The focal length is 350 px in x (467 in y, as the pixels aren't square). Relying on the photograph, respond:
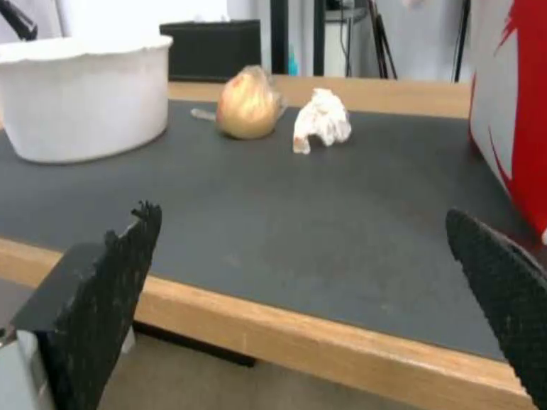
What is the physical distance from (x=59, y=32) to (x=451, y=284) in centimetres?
117.2

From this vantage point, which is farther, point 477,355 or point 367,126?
point 367,126

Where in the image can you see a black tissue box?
(213, 50)

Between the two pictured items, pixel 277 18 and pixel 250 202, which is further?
pixel 277 18

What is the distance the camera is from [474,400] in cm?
18.1

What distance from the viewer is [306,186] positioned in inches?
13.89

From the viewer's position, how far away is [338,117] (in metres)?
0.430

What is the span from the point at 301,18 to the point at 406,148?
1168 millimetres

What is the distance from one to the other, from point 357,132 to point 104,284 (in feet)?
1.390

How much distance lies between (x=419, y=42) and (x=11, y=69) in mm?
2757

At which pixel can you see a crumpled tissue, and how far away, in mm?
[321,121], 429 mm

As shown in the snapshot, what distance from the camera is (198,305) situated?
8.94 inches

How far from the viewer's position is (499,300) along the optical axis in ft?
0.311

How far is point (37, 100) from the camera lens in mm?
380

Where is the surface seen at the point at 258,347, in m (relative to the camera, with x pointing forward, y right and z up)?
(0.219, -0.010, -0.068)

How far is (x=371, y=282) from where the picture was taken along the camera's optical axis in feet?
0.794

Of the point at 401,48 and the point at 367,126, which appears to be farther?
the point at 401,48

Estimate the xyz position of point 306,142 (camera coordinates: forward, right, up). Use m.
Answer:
(0.411, 0.039, 0.055)

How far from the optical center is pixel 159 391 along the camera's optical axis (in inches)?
46.30
